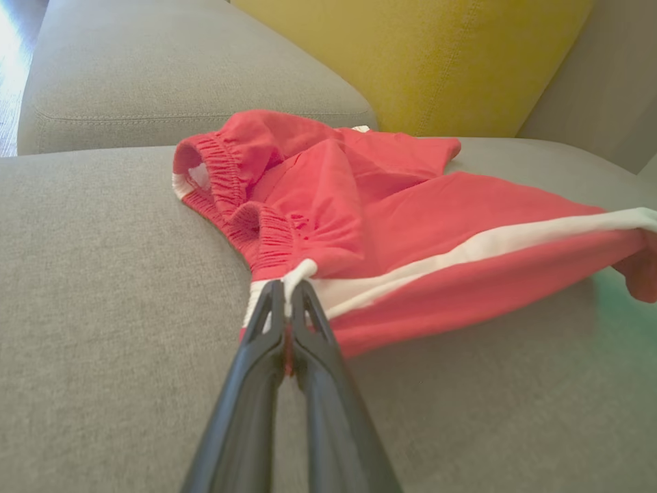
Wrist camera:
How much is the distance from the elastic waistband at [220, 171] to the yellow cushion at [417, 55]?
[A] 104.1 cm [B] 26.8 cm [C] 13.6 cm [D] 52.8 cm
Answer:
[D]
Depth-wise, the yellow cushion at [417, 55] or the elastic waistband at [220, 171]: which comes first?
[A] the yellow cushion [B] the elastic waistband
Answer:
[B]
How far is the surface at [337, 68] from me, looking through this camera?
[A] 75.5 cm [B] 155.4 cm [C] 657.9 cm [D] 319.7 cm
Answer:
[A]
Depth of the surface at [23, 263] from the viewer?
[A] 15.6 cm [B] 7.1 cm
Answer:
[A]
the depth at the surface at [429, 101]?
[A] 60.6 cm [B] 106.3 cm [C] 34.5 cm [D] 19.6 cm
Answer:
[A]
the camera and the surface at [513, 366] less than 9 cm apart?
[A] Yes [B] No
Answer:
[B]
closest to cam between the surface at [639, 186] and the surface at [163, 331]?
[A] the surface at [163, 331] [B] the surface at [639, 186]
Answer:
[A]
